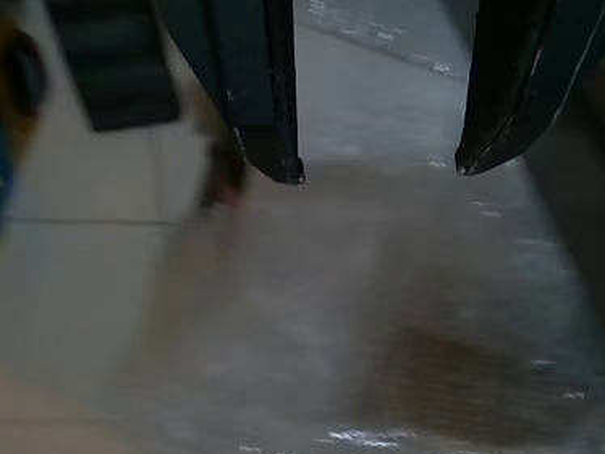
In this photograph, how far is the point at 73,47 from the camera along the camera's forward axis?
81.7cm

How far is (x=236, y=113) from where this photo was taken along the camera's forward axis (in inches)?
3.44

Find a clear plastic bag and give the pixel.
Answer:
[406, 391]

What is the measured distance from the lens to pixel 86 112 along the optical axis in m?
0.847

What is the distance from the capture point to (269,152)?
96 millimetres

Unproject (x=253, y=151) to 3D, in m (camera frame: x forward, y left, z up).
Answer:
(0.096, 0.007, 0.011)

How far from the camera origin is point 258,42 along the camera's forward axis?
0.077 meters

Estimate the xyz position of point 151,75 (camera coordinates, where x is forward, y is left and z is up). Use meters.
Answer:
(0.833, 0.193, 0.194)

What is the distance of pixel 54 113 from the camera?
0.843 metres

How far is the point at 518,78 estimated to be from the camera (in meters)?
0.083

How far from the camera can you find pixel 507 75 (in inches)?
3.36
